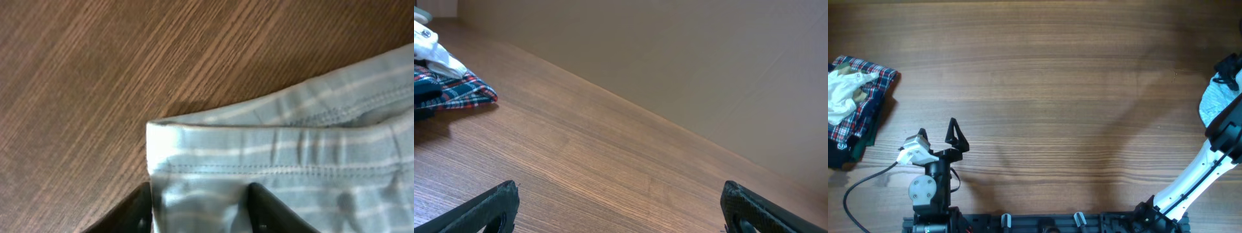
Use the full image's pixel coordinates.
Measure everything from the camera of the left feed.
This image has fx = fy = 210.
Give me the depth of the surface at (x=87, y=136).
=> About 11.4 centimeters
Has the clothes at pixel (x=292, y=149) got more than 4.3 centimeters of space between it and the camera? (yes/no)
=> Yes
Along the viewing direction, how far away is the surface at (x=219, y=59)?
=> About 11.0 centimeters
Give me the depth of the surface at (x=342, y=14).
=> About 10.6 centimeters
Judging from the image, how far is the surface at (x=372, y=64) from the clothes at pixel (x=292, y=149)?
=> About 5.6 centimeters
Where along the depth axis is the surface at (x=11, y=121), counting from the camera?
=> About 12.1 centimeters
